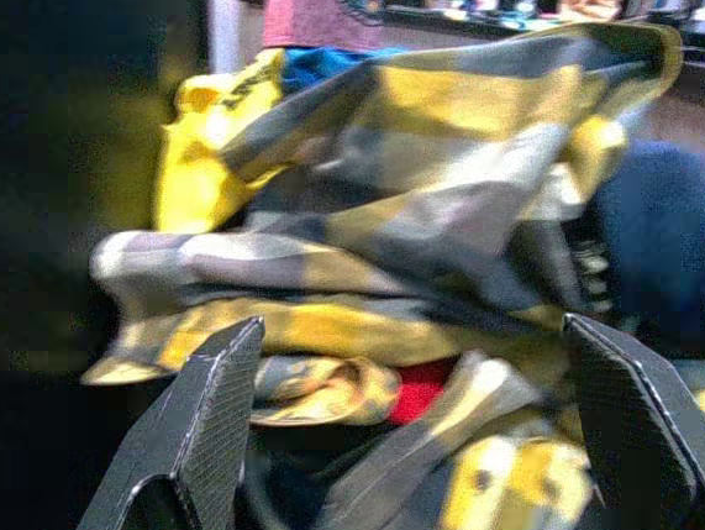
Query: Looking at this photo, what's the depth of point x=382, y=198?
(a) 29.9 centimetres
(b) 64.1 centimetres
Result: (a)
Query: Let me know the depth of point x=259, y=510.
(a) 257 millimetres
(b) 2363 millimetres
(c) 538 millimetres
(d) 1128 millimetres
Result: (a)
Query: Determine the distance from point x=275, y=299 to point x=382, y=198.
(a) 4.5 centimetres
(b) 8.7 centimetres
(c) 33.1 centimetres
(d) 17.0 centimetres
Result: (b)
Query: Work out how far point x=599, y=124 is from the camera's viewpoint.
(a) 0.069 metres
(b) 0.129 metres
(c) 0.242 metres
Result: (c)
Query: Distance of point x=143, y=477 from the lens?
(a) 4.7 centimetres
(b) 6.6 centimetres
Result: (b)
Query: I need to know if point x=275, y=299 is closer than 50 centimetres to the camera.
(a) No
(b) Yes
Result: (b)
